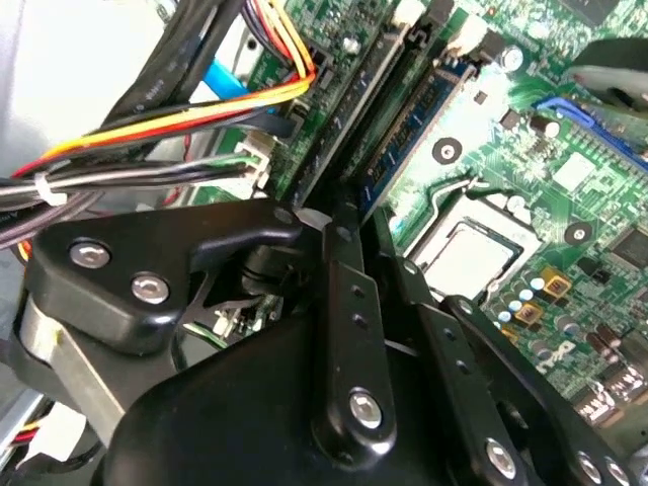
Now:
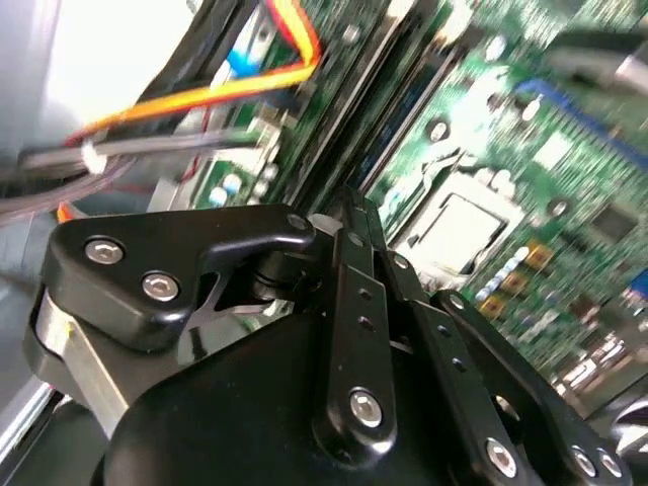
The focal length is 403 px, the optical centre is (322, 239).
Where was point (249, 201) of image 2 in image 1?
hidden
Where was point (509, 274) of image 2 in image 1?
[524, 304]
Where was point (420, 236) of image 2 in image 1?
[429, 263]
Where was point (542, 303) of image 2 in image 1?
[558, 333]
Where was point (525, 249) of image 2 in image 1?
[541, 278]
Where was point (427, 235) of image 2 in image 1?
[435, 263]
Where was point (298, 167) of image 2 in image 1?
[291, 192]
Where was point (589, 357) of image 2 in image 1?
[609, 390]
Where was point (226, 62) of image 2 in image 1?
[202, 82]
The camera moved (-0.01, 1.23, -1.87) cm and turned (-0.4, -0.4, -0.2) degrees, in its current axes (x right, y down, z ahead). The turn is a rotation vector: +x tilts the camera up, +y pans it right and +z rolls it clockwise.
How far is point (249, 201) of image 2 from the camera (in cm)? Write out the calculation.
Same point in image 1: hidden, so can't triangulate
Estimated depth ≈ 18.5 cm
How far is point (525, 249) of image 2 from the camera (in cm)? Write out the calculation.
Same point in image 1: (541, 278)
Lens distortion: small
Corrected for the turn = (541, 278) rotated by (0.4, 0.4, 0.2) degrees = (544, 276)
Shift in y = 276 − 249 = 27 px
Pixels from centre = 276 − 239 = 37 px
Depth = (focal length × move down − pixels from centre × move ahead) / shift = (403 × 1.23 − 37 × (-1.87)) / 27 = (495.69 − (-69.19)) / 27 = 564.88 / 27 = 20.9 cm
